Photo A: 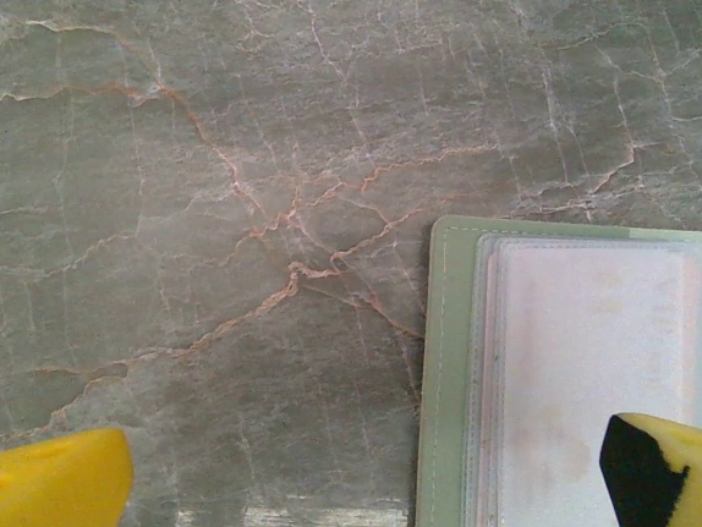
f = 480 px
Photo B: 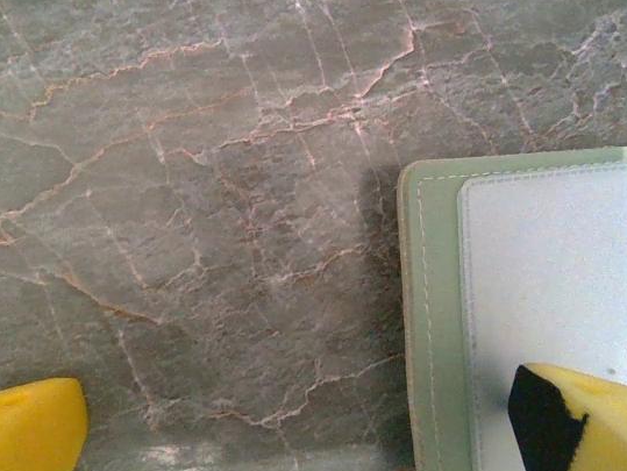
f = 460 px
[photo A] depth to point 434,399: 138 millimeters.
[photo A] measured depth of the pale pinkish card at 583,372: 136 millimeters.
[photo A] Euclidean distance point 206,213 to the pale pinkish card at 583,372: 117 millimeters.
